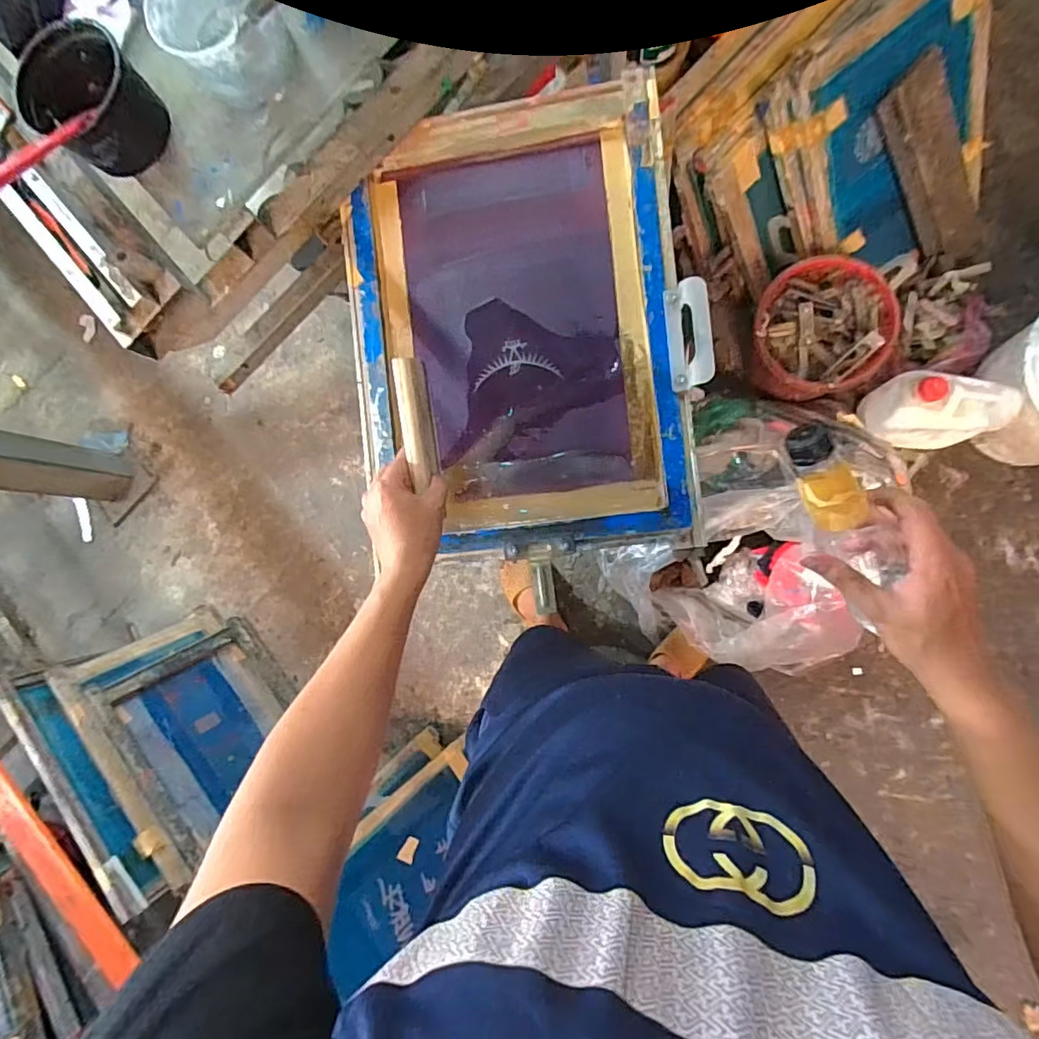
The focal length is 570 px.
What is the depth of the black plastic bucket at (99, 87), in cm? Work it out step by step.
Edges: (37, 33), (143, 173)
True span: about 19.0 cm
Apparent span = sqrt((143 - 37)^2 + (173 - 33)^2) = 176 px
Distance = focal length * true span / apparent span = 570 * 19.0 / 176 = 61.5 cm
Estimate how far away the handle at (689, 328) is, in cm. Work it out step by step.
Edges: (684, 279), (695, 388)
True span: about 12.5 cm
Apparent span = sqrt((695 - 684)^2 + (388 - 279)^2) = 110 px
Distance = focal length * true span / apparent span = 570 * 12.5 / 110 = 64.8 cm
